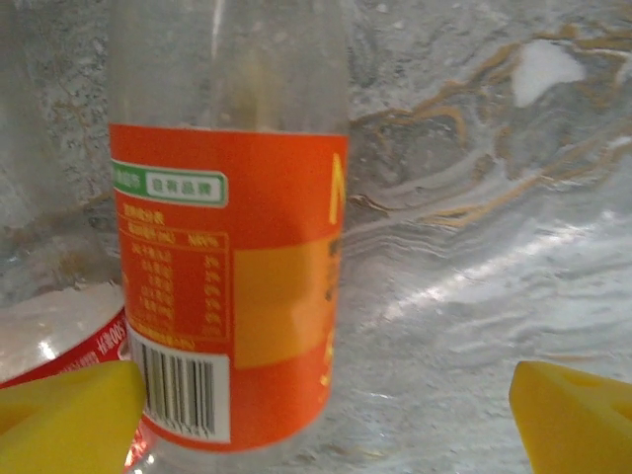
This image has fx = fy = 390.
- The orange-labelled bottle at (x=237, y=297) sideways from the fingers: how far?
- Around 0.019 meters left.
